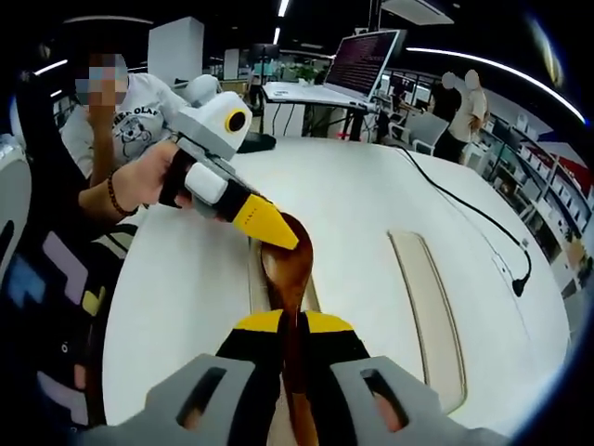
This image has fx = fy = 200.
**Question:** what is distance of the spot at (388, 173) to the camera
**Answer:** About 376 mm

**Question:** For the spot at (432, 332) and the spot at (411, 218), which is farther from the camera?
**Answer:** The spot at (411, 218)

**Question:** What's the distance from my viewpoint to the spot at (386, 286)?
**Answer:** About 178 mm

**Question:** what depth is the spot at (184, 242) at
**Answer:** About 194 mm

**Question:** Work out how far the spot at (225, 233) is from the camera's viewpoint.
**Answer:** About 210 mm

